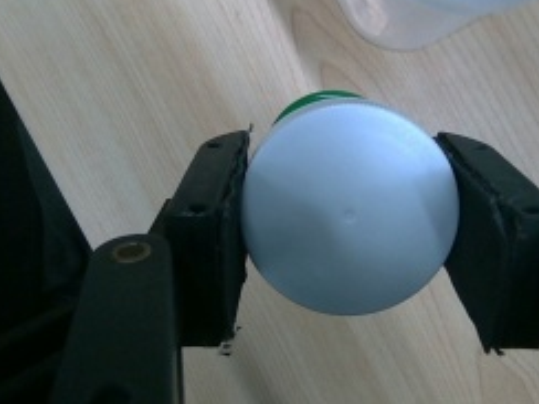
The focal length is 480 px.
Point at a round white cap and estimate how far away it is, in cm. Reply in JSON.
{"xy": [347, 208], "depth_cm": 8.5}
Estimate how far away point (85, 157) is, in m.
0.219
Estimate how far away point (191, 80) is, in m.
0.218
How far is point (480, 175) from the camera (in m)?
0.083
